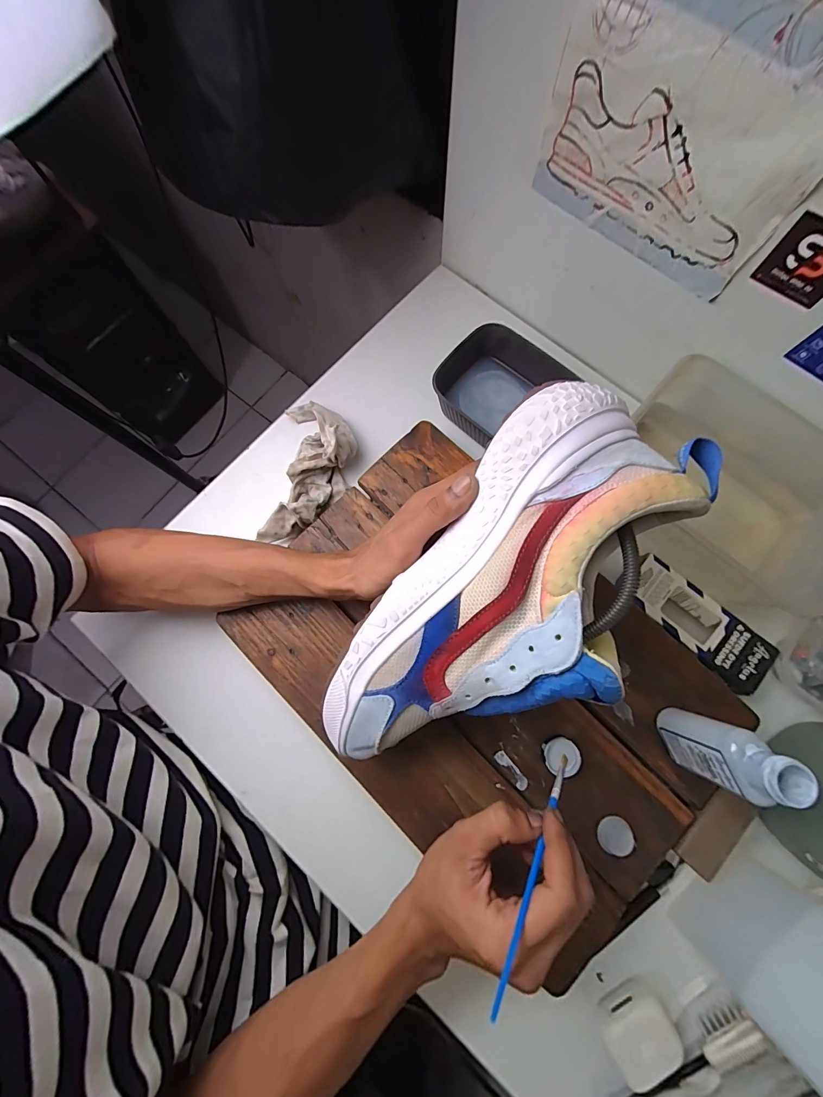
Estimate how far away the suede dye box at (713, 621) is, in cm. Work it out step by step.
Edges: (640, 571), (769, 672)
Real span ≈ 15.5 cm
Span in pixels = √((769 - 640)² + (672 - 571)²) = 164 px
Focal length ≈ 390 px
Distance = focal length × real span / span in pixels = 390 × 15.5 / 164 = 36.9 cm
